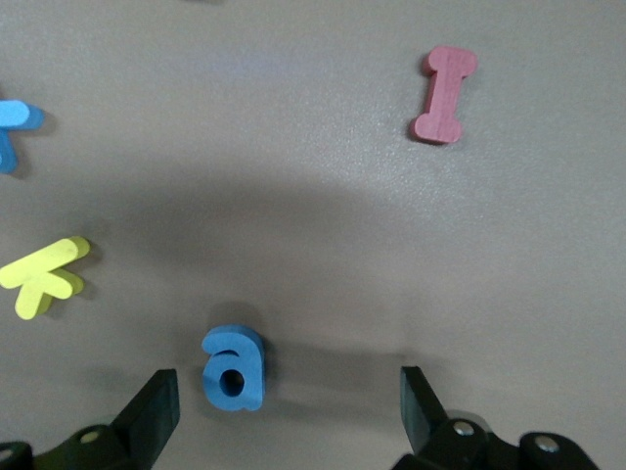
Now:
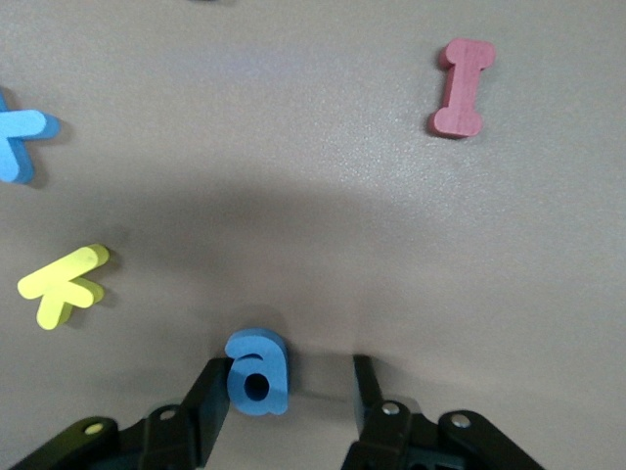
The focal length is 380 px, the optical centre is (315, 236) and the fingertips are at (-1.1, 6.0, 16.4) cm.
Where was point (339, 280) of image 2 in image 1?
[319, 279]
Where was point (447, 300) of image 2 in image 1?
[424, 303]
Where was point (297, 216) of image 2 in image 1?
[278, 215]
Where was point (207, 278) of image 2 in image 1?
[188, 273]
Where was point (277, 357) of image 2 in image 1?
[253, 354]
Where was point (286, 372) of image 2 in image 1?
[262, 368]
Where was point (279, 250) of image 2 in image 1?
[260, 247]
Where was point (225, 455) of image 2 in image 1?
[198, 450]
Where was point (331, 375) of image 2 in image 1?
[308, 372]
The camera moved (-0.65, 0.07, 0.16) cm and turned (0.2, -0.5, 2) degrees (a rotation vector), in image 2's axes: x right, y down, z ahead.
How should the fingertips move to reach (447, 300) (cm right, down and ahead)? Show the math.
In image 1: (424, 303)
Lens distortion: small
With the camera's turn undone = (424, 303) rotated by (-0.2, 0.5, -2) degrees = (430, 301)
Shift in x = 430 - 447 = -17 px
Pixels from centre = 430 - 315 = 115 px
Depth = (focal length * move right - pixels from centre * move ahead) / shift = (380 * (-0.65) - 115 * 0.16) / (-17) = (-247 - 18.4) / (-17) = -265.4 / (-17) = 15.6 cm
Right of the camera = (x - centre x) * depth / focal length = (447 - 315) * 15.6 / 380 = 5.4 cm
Down from the camera = (y - centre y) * depth / focal length = (300 - 236) * 15.6 / 380 = 2.6 cm
From the fingertips = (right, down, depth) - fingertips = (5.4, 2.6, 15.6) - (-1.1, 6.0, 16.4) = (6.5, -3.4, -0.8) cm
Would the fingertips close on that exact spot? no
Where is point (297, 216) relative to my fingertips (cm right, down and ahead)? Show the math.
In image 1: (278, 215)
Lens distortion: small
With the camera's turn undone = (278, 215) rotated by (-0.2, 0.5, -2) degrees = (281, 218)
Shift in x = 281 - 297 = -16 px
Pixels from centre = 281 - 315 = -34 px
Depth = (focal length * move right - pixels from centre * move ahead) / shift = (380 * (-0.65) - (-34) * 0.16) / (-16) = (-247 - (-5.44)) / (-16) = -241.56 / (-16) = 15.1 cm
Right of the camera = (x - centre x) * depth / focal length = (297 - 315) * 15.1 / 380 = -0.7 cm
Down from the camera = (y - centre y) * depth / focal length = (216 - 236) * 15.1 / 380 = -0.8 cm
From the fingertips = (right, down, depth) - fingertips = (-0.7, -0.8, 15.1) - (-1.1, 6.0, 16.4) = (0.4, -6.8, -1.3) cm
Would the fingertips close on that exact spot? no
